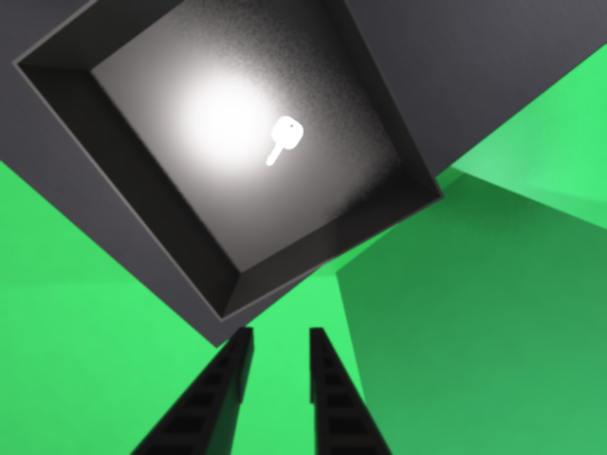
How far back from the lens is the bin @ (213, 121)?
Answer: It's about 33.1 cm away.
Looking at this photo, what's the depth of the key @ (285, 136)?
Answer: Somewhere near 33.3 cm.
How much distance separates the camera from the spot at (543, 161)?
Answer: The depth is 112.1 cm.
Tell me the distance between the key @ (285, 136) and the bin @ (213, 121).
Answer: Estimated: 6.7 cm.
